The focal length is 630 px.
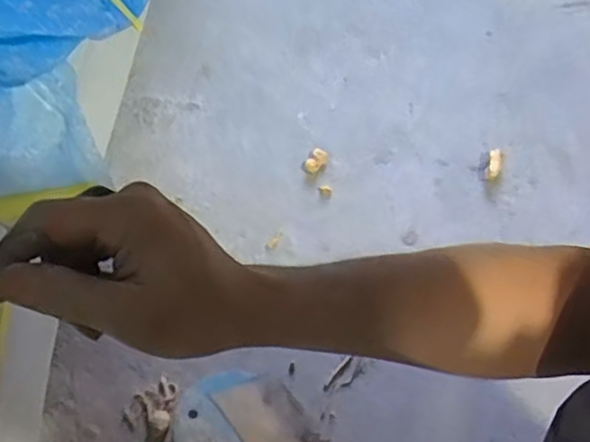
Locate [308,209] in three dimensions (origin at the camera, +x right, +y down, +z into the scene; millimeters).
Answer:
(17, -14, 783)

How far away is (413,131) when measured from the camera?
836 mm

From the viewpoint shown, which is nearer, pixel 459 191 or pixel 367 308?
pixel 367 308

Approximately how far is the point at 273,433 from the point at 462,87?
0.527 meters

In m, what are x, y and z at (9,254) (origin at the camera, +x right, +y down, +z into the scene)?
(-0.124, 0.015, 0.278)

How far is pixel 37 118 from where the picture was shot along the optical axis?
1.480 feet

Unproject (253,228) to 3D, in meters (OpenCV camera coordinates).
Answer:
(-0.050, 0.009, 0.766)

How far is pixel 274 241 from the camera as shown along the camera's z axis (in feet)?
2.484

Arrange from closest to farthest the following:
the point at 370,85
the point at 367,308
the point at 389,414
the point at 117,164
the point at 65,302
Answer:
the point at 65,302, the point at 367,308, the point at 389,414, the point at 117,164, the point at 370,85

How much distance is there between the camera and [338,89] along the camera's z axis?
2.854 feet

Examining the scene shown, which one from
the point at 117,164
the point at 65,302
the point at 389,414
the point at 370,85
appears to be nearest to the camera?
the point at 65,302

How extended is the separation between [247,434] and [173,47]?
545mm

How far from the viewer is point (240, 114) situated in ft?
2.794

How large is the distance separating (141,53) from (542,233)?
58.9 centimetres

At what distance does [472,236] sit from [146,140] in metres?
0.430

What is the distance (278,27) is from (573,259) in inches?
25.17

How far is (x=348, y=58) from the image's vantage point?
35.42 inches

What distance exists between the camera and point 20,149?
1.361 ft

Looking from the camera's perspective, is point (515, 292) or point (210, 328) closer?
point (210, 328)

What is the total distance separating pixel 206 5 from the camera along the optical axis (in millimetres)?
959

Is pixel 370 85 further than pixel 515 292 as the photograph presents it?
Yes

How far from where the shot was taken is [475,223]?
77.2 centimetres
